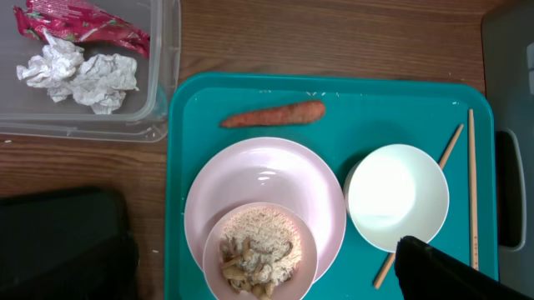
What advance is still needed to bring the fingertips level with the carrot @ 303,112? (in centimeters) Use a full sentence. Measured along the approach axis, the fingertips are short of the carrot @ 303,112 by 22.8 centimeters.
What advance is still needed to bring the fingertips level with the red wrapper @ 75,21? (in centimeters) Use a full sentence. Measured along the approach axis, the fingertips are short of the red wrapper @ 75,21 by 24.3 centimeters.
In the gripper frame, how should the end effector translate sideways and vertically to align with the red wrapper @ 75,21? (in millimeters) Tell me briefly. Move the gripper 203 millimeters left and 71 millimeters up.
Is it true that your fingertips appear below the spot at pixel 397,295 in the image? No.
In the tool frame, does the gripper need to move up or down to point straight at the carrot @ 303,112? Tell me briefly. You'd move down.
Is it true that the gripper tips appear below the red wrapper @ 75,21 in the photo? Yes.
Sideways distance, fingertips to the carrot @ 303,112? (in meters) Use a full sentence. The side offset from the fingertips to the carrot @ 303,112 works out to 0.041 meters right.
